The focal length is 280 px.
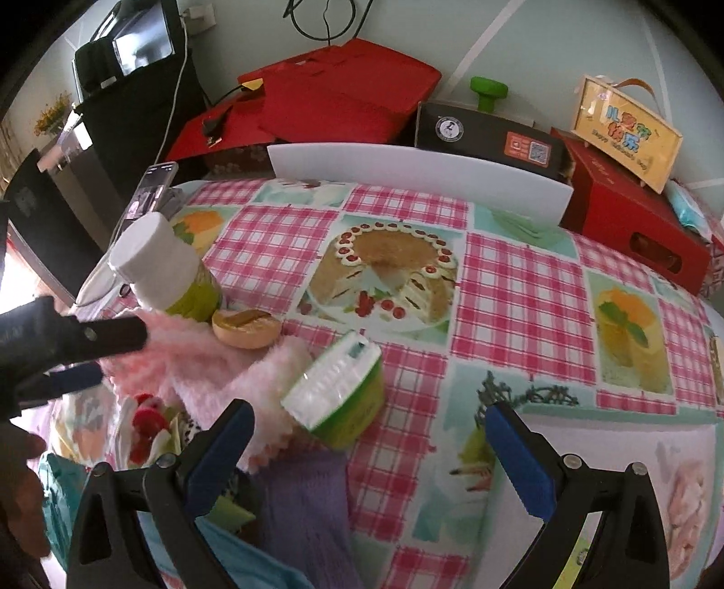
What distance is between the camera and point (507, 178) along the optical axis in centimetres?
26.2

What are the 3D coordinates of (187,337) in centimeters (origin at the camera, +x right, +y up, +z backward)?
(-11.5, -2.5, -15.5)

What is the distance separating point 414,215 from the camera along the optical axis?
0.822 feet

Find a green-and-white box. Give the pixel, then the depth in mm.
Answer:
(339, 390), 102 mm

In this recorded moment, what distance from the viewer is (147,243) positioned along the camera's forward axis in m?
0.124

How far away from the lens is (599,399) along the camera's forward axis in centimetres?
13.4

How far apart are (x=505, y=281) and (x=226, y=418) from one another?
0.207 m

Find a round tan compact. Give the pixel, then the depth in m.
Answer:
(247, 328), 0.158 m

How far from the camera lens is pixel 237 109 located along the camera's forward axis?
39.0cm

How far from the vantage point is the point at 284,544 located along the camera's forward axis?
0.093m

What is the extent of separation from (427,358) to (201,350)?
0.147 meters

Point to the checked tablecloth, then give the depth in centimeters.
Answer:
[521,290], 19.4 centimeters

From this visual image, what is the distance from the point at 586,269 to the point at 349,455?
25.7cm

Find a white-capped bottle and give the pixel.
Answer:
[167,268]

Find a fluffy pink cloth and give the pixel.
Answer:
(212, 368)

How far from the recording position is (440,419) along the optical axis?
0.146m

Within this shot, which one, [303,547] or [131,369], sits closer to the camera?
[303,547]

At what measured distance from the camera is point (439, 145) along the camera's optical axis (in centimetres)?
26.9

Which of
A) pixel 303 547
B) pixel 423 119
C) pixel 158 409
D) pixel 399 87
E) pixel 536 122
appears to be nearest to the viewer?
pixel 303 547

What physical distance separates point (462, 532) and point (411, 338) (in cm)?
12.8

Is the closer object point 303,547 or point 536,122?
point 303,547

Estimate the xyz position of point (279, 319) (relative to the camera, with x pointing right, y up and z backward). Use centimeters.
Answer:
(-6.2, -1.8, -20.1)
